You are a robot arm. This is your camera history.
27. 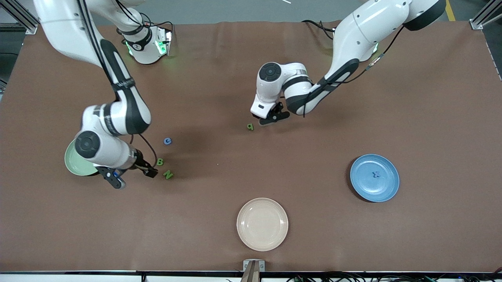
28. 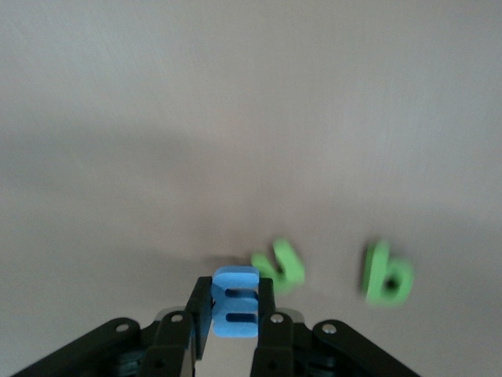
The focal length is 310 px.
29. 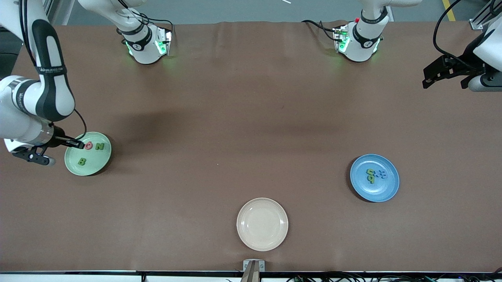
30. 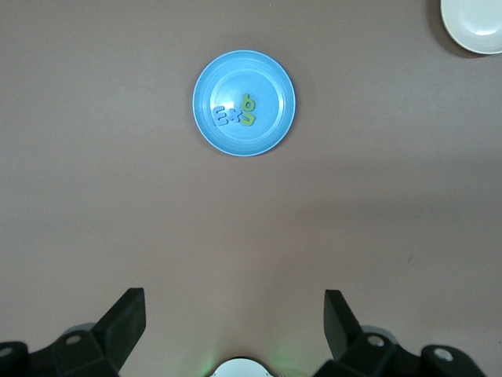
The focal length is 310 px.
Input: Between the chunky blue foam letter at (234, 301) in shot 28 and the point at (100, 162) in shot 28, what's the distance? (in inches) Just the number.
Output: 4.1
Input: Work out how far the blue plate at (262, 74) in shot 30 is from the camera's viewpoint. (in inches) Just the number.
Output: 23.2
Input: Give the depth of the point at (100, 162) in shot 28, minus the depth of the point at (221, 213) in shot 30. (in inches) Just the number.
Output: -19.4
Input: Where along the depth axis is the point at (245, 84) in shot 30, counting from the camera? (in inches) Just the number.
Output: 23.5
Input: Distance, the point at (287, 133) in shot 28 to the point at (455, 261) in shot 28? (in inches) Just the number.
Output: 4.8
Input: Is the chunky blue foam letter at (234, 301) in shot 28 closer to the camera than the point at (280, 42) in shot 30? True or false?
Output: True
